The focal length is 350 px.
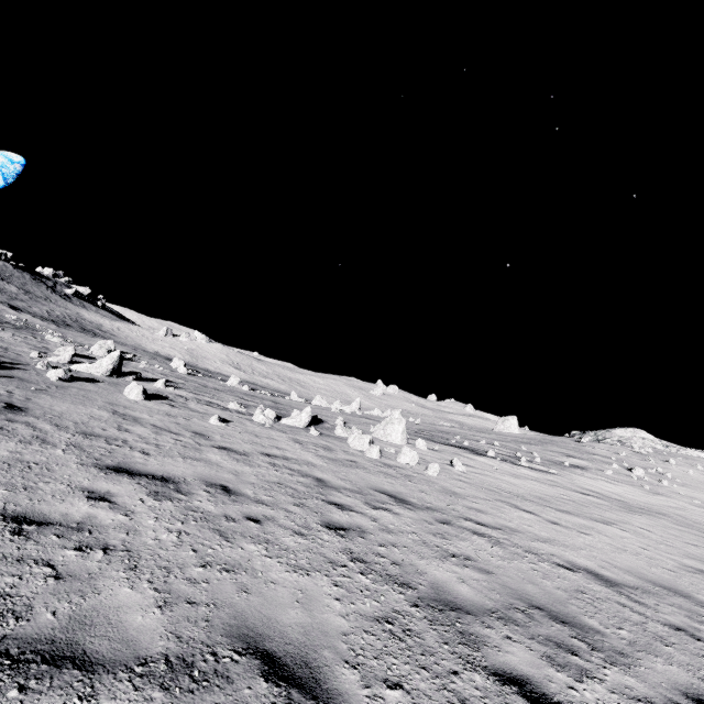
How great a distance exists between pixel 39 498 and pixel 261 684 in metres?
3.93

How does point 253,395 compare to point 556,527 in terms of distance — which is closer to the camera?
point 556,527

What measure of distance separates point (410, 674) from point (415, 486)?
6830 mm

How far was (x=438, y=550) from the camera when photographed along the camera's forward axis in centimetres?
618

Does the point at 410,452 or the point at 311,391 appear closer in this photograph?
the point at 410,452

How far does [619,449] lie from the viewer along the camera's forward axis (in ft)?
97.5

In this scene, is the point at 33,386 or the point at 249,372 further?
the point at 249,372

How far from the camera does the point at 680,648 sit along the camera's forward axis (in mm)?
4949

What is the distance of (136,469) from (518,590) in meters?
6.80

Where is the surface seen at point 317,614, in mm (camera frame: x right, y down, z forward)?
(-374, 2828, 3795)

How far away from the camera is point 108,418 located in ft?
30.9

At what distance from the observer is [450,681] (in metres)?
3.34

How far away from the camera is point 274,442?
11289 mm

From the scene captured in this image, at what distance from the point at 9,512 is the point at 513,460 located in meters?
19.3

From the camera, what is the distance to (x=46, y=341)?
968 inches

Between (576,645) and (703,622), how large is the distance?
361cm

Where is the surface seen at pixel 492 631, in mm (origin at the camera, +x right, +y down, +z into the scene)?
(1696, 3386, 4258)

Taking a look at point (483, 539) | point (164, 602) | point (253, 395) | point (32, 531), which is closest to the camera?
point (164, 602)

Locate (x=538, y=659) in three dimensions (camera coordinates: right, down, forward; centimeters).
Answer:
(210, 347, 397)

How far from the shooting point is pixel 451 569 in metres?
5.61

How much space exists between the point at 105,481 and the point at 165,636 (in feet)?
11.7

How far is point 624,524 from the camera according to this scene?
1129 cm

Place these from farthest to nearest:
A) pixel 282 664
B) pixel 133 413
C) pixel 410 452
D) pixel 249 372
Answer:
pixel 249 372
pixel 410 452
pixel 133 413
pixel 282 664
